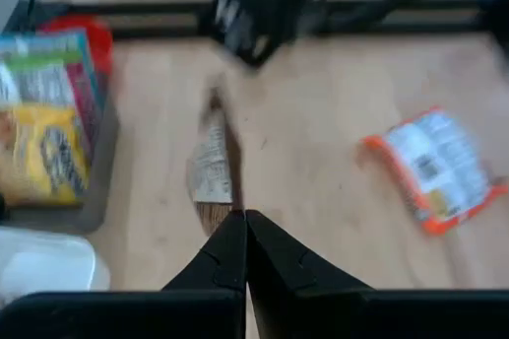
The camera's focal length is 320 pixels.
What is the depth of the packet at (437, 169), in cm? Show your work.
Physical size ≈ 13.6 cm
Opposite edges: (404, 122), (471, 216)
Size in pixels = √((471 − 404)² + (216 − 122)²) = 115 px
Distance = focal length × physical size ÷ size in pixels = 320 × 13.6 ÷ 115 = 37.8 cm
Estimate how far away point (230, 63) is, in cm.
49.0
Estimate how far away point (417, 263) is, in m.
0.369
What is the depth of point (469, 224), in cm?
38.7
